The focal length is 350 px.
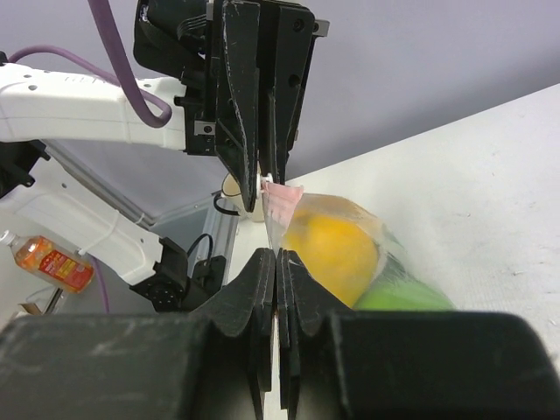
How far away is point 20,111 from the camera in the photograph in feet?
1.005

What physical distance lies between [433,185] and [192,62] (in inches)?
15.18

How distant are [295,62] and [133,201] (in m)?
0.730

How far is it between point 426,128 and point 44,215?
0.609 m

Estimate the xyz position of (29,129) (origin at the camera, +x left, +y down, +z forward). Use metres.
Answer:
(0.233, -0.074, 0.319)

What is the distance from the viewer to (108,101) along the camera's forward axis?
1.026 feet

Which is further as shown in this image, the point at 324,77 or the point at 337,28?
the point at 324,77

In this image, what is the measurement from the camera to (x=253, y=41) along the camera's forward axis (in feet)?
0.665

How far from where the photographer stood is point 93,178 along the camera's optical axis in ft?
2.507

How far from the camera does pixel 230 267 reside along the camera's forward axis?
62.2 cm

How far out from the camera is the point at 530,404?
0.092 ft

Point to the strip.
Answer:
[284,194]

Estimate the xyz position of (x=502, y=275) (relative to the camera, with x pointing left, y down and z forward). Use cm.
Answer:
(-25.3, 7.5, 38.4)

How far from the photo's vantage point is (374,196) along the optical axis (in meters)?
0.553

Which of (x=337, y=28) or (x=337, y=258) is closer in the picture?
(x=337, y=258)

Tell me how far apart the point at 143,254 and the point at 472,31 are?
1.867 ft

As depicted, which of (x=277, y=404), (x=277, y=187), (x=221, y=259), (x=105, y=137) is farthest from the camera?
(x=221, y=259)

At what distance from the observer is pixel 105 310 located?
72.1 centimetres
